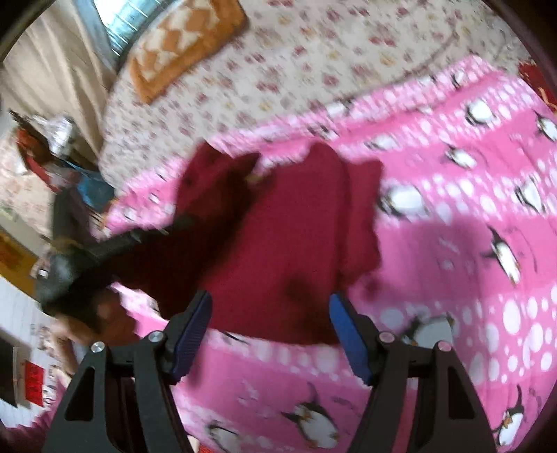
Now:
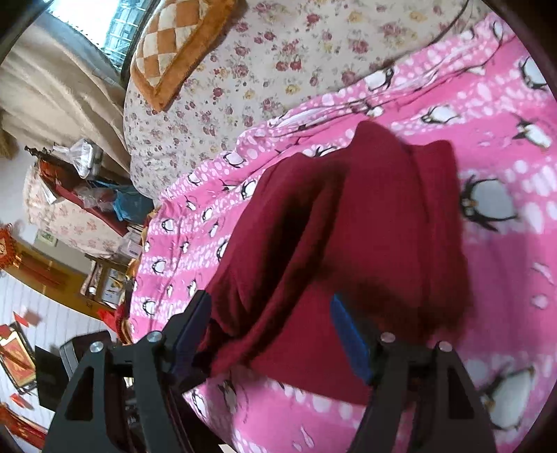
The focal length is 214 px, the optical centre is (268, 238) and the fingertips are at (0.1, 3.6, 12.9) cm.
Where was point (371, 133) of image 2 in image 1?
[319, 151]
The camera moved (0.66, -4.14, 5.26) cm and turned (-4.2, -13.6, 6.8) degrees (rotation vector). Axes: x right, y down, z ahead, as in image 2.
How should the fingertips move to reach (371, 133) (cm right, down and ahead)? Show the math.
In image 1: (319, 151)
Lens distortion: too large to triangulate
Estimated depth ≈ 17.9 cm
Right of the camera ≈ 10.4 cm
Down from the camera ≈ -10.6 cm
From the fingertips = (right, down, depth) − fingertips = (10.4, -10.6, 17.9) − (0.1, 3.6, 12.9) = (10.3, -14.2, 5.0) cm
Between the fingers? no
